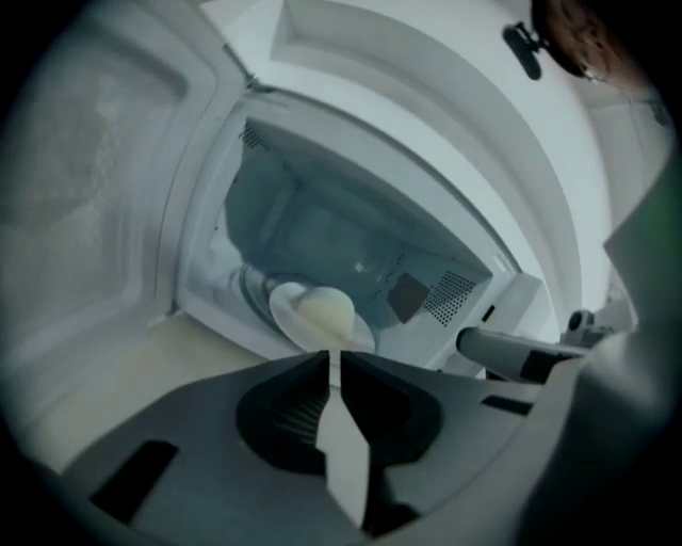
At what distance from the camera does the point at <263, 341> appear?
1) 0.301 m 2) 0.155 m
2)
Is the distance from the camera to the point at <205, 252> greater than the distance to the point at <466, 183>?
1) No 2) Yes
2)
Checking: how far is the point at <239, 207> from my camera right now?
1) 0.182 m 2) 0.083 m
1)
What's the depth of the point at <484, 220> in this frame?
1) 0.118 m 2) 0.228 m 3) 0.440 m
1)
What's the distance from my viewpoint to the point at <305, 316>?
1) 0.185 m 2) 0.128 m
1)
